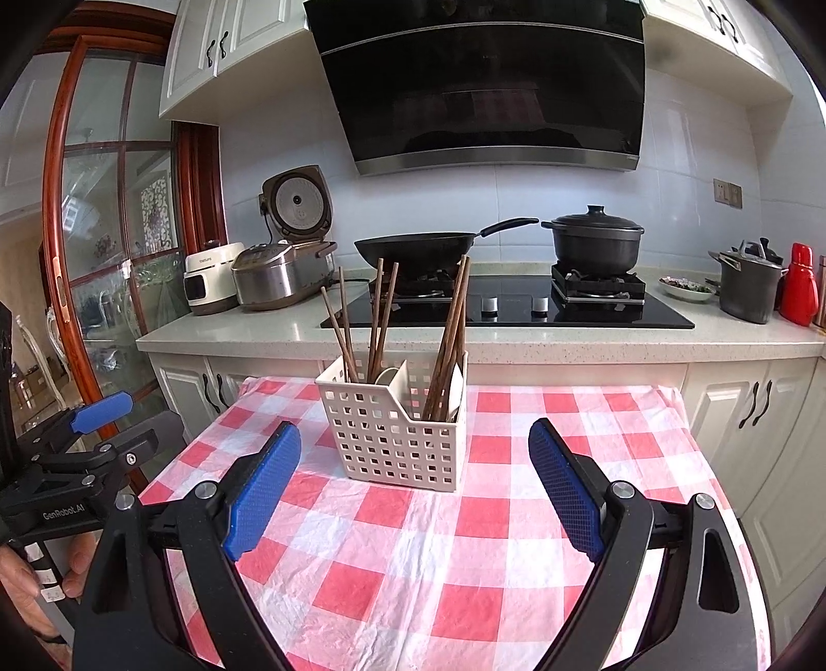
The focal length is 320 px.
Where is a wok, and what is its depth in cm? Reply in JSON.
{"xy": [419, 255], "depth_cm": 69.3}
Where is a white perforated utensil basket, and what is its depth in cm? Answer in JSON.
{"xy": [385, 443], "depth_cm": 32.9}
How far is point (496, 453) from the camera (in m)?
0.393
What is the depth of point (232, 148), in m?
1.052
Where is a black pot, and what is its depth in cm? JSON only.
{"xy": [594, 243], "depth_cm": 58.9}
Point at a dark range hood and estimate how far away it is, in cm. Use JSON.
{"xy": [434, 82], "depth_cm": 64.9}
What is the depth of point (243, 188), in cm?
112.0
